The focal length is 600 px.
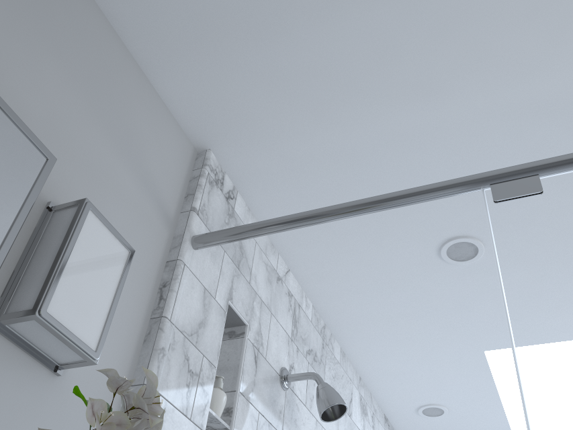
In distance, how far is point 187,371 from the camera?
201 inches

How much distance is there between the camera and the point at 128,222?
135cm

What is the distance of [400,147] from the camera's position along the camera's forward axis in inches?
64.9

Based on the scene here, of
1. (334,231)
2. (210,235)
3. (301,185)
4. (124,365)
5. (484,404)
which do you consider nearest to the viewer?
(124,365)

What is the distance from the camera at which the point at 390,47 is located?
142 cm

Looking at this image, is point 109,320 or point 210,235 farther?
point 210,235

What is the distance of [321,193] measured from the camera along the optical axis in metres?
1.81

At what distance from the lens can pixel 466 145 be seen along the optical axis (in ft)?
5.32

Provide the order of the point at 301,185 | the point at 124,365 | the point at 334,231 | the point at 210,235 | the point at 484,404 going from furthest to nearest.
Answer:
1. the point at 334,231
2. the point at 484,404
3. the point at 301,185
4. the point at 210,235
5. the point at 124,365

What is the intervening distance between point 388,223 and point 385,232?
0.09 m

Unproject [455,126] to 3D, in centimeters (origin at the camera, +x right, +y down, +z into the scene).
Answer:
(45, -24, 158)

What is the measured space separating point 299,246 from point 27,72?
199 inches

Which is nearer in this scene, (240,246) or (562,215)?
(562,215)

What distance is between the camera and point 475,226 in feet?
18.1

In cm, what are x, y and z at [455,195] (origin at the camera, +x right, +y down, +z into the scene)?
(149, -17, 522)

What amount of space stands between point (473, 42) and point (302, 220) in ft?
1.90

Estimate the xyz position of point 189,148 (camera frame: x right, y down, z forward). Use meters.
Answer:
(-0.27, -0.19, 1.68)

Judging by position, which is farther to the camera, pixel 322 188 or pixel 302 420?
pixel 302 420

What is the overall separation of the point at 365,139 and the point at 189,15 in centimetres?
57

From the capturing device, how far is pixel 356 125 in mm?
1604

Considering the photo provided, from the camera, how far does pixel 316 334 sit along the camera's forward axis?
5797mm

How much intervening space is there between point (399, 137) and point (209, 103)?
0.52 meters

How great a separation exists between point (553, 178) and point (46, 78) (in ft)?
16.3
